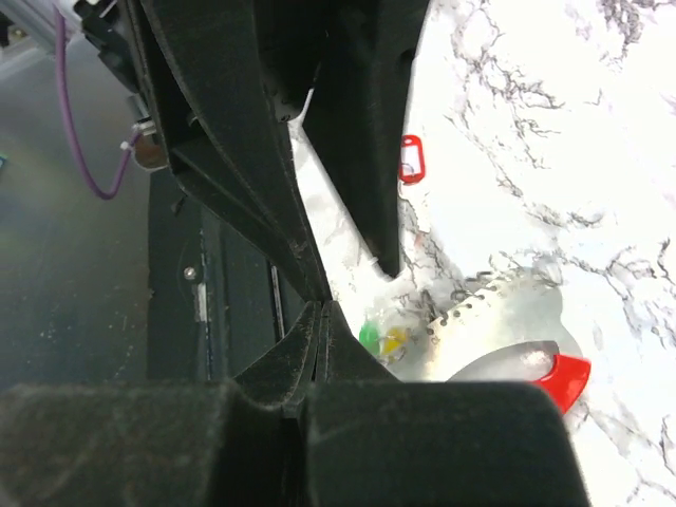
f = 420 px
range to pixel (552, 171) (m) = 0.31
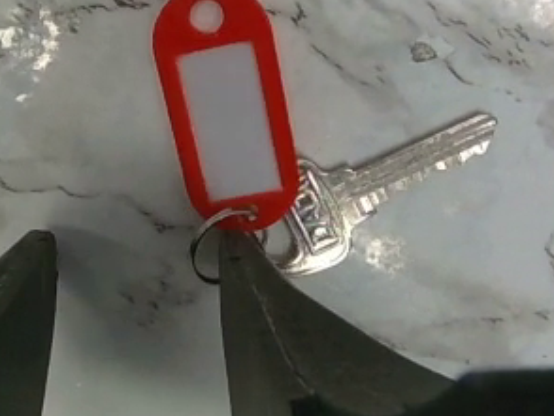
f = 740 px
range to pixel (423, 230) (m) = 0.16
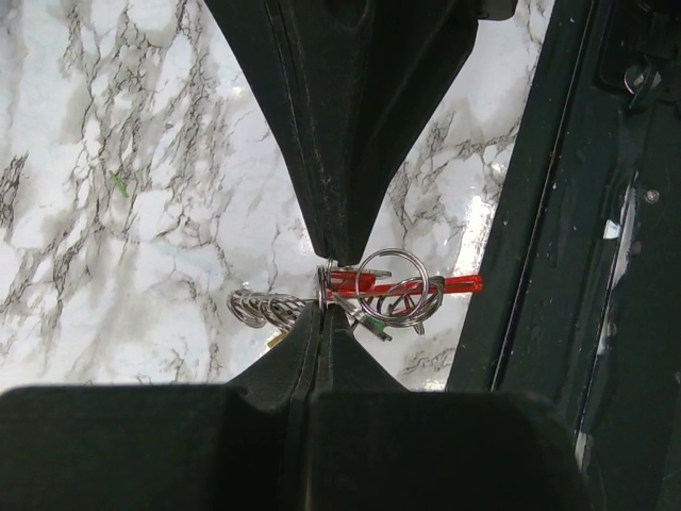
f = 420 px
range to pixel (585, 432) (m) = 0.30
